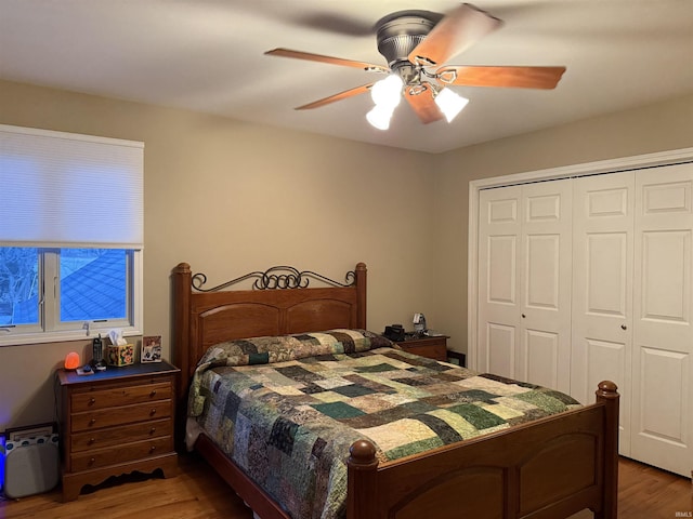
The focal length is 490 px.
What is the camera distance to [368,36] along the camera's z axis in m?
2.34

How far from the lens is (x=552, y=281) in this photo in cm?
396

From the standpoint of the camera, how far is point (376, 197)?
4.57m

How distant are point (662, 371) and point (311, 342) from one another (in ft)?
7.87

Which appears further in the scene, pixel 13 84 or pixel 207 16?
pixel 13 84

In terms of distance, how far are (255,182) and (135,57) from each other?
140cm

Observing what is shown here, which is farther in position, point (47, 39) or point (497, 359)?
point (497, 359)

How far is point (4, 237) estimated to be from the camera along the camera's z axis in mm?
2936

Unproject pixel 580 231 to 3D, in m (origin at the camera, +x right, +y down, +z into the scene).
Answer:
(1.78, -0.21, 3.75)

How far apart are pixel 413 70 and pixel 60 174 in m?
2.34

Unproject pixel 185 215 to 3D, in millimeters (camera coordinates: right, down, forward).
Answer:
(-1165, -318, 3580)

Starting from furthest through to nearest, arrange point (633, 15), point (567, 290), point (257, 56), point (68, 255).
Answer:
point (567, 290), point (68, 255), point (257, 56), point (633, 15)

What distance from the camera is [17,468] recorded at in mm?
2842

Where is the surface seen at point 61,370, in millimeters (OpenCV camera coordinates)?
(-1790, 696, 3100)

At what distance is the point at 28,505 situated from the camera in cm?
277

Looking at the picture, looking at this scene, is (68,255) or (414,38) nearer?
(414,38)

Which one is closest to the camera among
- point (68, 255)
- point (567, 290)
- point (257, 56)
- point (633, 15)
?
point (633, 15)

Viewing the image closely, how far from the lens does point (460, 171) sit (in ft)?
15.4

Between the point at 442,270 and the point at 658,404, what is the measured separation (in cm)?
213

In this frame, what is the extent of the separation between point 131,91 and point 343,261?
2.12 metres

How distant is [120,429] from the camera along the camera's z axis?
296cm

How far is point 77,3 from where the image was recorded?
206 centimetres

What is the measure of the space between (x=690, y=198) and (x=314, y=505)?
9.70 feet
